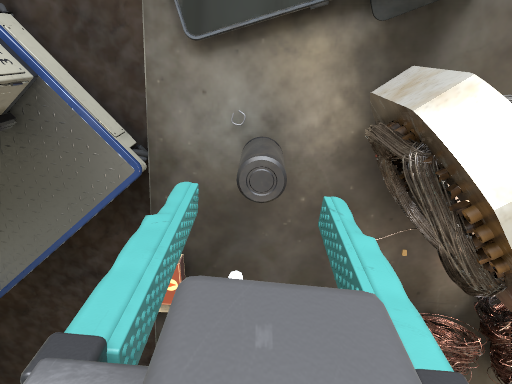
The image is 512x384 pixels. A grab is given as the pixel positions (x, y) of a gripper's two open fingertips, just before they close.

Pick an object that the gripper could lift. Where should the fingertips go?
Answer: [[224, 165], [299, 166]]

